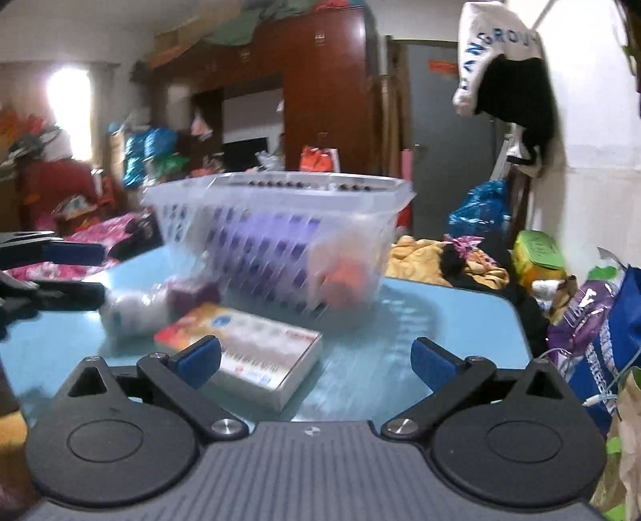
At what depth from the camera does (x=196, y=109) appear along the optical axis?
276.0 cm

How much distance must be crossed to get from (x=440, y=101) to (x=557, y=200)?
66.81 inches

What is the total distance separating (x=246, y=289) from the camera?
0.290 metres

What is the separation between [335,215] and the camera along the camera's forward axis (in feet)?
0.696

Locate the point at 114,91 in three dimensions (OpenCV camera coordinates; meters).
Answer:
(-2.594, -2.287, 2.653)

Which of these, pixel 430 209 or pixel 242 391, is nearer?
pixel 242 391

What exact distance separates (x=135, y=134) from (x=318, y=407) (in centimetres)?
371.3

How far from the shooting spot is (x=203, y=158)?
3.017m

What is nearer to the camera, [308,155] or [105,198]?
[308,155]

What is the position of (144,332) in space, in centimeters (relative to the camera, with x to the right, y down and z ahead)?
(-16.2, 5.9, 24.3)

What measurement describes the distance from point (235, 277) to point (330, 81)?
2.436m

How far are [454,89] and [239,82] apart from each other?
6.602 ft

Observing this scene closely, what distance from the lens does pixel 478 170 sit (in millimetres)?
2223

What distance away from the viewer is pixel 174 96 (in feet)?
9.008

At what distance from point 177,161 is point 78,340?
10.204 ft

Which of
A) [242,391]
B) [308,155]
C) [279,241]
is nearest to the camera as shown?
[242,391]

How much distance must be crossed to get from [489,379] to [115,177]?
393.3cm

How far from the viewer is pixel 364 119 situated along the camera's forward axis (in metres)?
2.163

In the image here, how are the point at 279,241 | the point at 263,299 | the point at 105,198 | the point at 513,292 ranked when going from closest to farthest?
the point at 279,241
the point at 263,299
the point at 513,292
the point at 105,198

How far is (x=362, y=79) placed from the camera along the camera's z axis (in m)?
2.039

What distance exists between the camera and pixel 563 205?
0.834 m

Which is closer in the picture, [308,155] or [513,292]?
[513,292]

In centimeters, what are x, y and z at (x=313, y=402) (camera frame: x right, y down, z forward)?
(-0.2, 9.0, 18.8)
